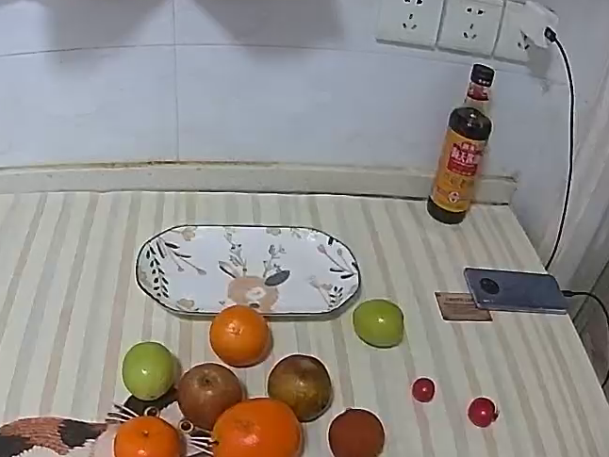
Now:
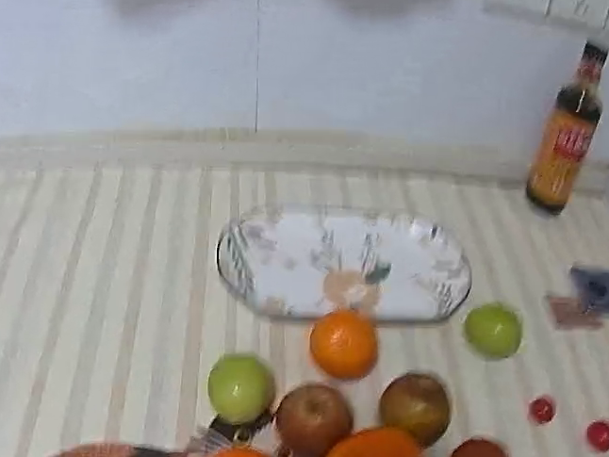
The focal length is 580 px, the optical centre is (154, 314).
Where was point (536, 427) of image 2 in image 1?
[418, 404]
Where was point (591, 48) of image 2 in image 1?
[478, 70]
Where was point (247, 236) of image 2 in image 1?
[164, 248]
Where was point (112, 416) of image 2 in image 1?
[46, 396]
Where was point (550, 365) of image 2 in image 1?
[436, 351]
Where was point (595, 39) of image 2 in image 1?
[483, 61]
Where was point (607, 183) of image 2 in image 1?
[511, 194]
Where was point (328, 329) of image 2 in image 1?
[224, 321]
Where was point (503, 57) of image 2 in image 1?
[397, 84]
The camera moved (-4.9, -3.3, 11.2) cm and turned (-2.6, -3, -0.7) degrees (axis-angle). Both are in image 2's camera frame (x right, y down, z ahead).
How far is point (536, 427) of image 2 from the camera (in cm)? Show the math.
In image 1: (418, 404)
Lens distortion: too large to triangulate
Depth ≈ 46.8 cm
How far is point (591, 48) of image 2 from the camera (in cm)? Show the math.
In image 1: (478, 70)
Lens distortion: too large to triangulate
Depth ≈ 48.3 cm
